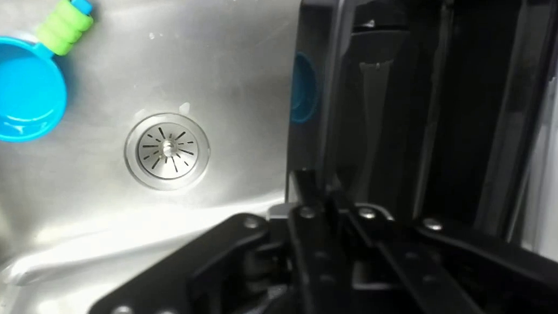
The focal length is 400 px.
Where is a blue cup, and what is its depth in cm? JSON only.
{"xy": [9, 88], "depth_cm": 46.9}
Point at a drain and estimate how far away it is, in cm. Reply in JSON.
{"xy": [168, 148], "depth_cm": 54.5}
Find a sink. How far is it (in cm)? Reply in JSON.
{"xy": [224, 61], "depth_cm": 51.1}
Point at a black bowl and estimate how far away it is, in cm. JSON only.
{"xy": [432, 94], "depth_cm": 23.9}
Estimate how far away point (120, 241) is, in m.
0.577
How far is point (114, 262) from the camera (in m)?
0.561
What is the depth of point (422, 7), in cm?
22.8
